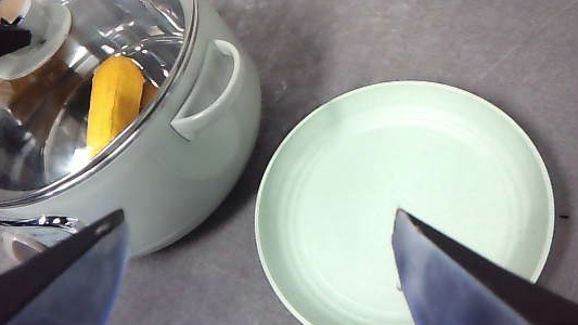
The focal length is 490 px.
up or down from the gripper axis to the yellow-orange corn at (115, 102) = down
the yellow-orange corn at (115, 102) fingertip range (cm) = 31.5
